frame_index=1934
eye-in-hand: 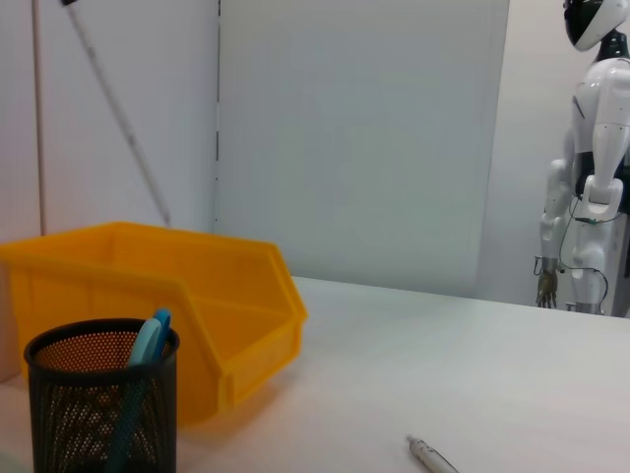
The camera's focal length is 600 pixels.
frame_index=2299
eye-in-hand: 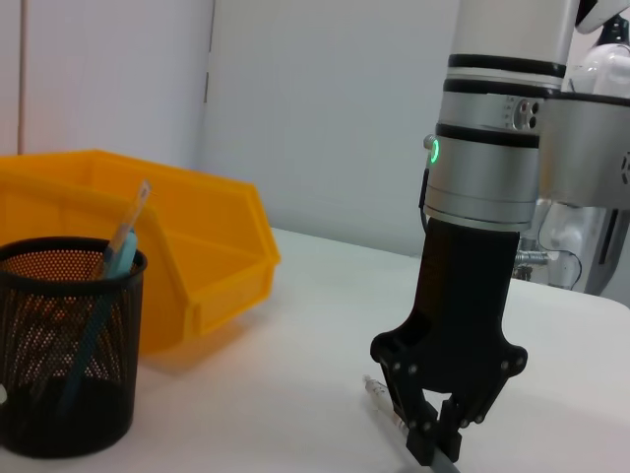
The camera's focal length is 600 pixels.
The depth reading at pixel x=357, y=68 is 816mm.
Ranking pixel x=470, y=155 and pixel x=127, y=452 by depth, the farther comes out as pixel x=127, y=452.
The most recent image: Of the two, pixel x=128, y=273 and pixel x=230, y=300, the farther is pixel x=230, y=300.
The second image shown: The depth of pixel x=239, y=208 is 525mm.
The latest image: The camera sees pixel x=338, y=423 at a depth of 400mm.
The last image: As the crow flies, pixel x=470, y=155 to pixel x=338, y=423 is 207mm.
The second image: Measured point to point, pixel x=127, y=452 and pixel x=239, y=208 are 239mm apart.
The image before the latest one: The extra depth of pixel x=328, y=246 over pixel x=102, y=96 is 270mm.
